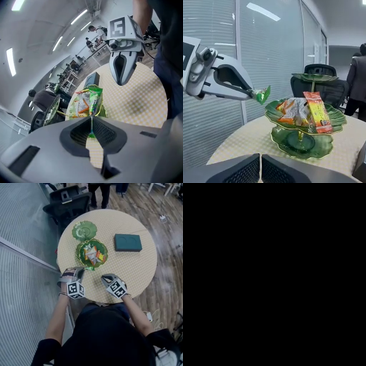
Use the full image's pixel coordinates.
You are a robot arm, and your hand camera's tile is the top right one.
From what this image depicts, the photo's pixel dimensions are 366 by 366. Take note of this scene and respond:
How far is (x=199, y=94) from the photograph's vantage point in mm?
128

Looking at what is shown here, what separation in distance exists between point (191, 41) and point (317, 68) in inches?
32.08

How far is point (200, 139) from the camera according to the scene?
41.7 centimetres

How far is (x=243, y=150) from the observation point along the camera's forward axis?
0.272 m

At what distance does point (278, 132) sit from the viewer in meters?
0.349

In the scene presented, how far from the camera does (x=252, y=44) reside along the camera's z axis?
69.1 cm

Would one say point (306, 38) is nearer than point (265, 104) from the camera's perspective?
No

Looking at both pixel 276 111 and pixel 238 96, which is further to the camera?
pixel 276 111

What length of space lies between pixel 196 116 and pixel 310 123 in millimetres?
617

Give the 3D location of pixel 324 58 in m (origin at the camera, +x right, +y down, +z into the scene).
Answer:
(1.568, -1.093, 2.689)

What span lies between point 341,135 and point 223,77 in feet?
1.823

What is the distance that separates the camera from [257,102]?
78.9 centimetres

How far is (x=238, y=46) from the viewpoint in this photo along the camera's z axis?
600 millimetres

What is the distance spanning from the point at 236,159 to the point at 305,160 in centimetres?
27.8

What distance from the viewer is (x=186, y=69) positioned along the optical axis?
0.100 meters

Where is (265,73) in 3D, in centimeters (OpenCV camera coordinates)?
(-8.4, -16.9, 82.5)

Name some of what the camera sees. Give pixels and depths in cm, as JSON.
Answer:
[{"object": "packet", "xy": [261, 95], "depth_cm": 13.7}]

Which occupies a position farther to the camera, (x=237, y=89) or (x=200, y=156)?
(x=200, y=156)
